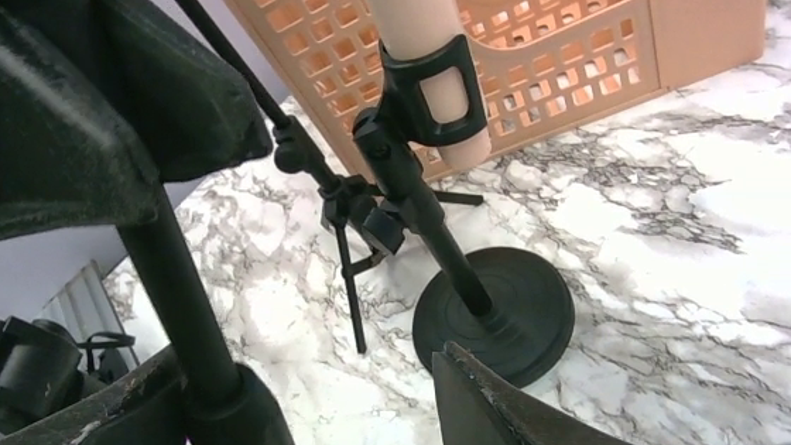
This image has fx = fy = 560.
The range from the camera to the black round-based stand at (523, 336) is 14.0 inches.
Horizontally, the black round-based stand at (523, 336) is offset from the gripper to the right.
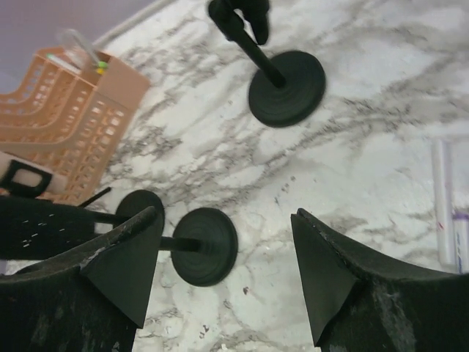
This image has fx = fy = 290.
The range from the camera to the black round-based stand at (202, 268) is 15.3 inches.
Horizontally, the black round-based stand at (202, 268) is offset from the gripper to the left.
